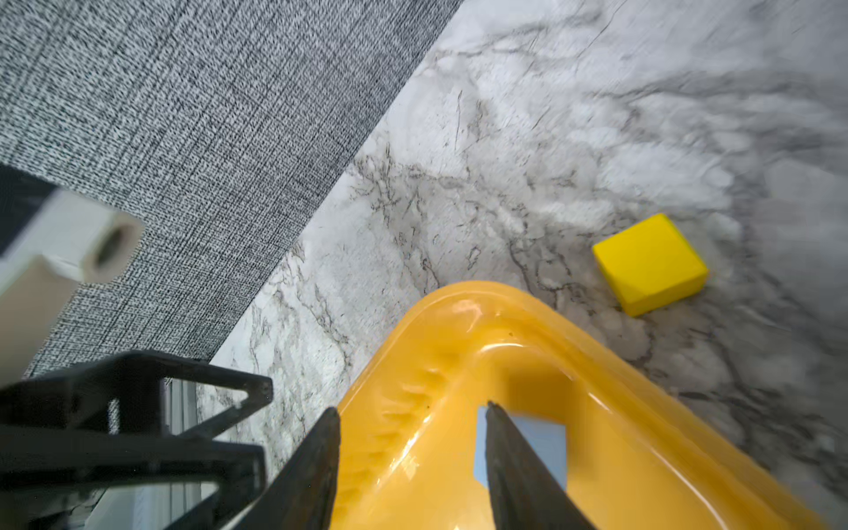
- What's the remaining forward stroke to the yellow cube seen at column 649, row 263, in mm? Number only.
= 53
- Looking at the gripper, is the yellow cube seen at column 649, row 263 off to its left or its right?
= right
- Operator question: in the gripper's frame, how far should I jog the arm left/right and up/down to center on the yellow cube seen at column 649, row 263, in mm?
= 102 to the right, 28 up
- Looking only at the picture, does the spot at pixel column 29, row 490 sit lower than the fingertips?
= yes
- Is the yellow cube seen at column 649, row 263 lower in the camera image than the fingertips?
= no
